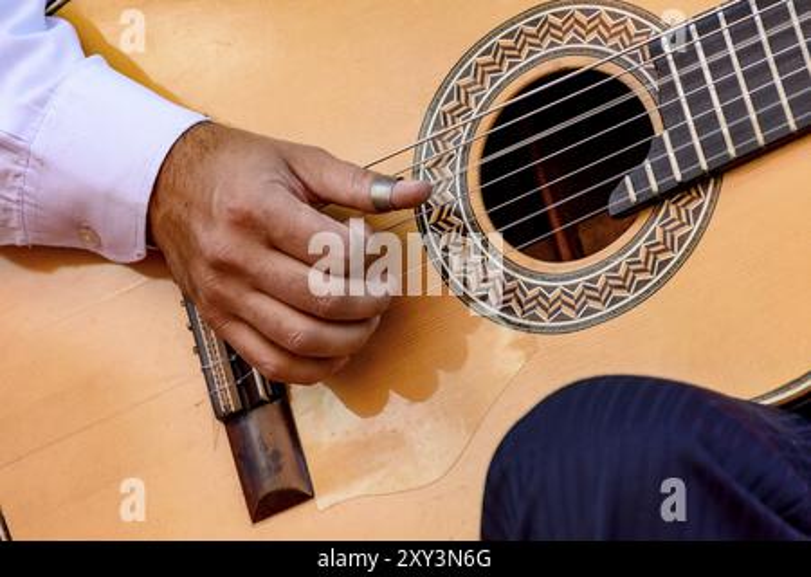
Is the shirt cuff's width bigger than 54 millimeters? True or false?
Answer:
True
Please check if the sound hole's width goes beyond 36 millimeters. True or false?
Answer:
True
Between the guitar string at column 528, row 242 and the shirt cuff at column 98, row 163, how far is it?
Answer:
185 millimeters
